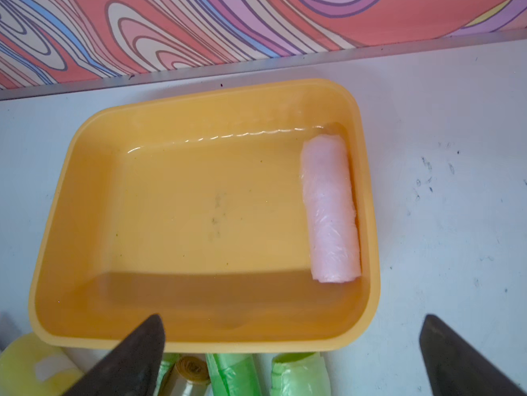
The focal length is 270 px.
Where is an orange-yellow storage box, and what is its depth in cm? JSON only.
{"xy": [58, 229], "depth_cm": 31.0}
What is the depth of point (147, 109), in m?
0.33
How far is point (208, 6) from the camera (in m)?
0.37
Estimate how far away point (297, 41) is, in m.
0.41
